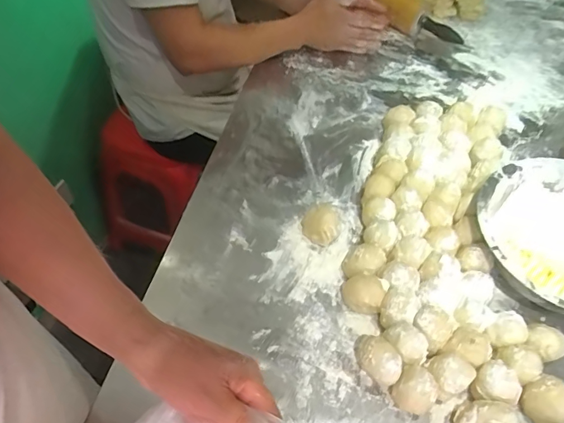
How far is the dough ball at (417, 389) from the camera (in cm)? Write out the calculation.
Opposite edges: (425, 368), (400, 409)
True span: about 5.9 cm
Span in pixels = sqrt((425 - 400)^2 + (409 - 368)^2) = 48 px
Focal length: about 440 px
Distance from the camera = focal length * true span / span in pixels = 440 * 5.9 / 48 = 54.1 cm
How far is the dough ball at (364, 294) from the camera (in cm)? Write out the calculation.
Opposite edges: (341, 293), (385, 293)
True span: about 6.2 cm
Span in pixels = 385 - 341 = 44 px
Distance from the camera = focal length * true span / span in pixels = 440 * 6.2 / 44 = 62.0 cm
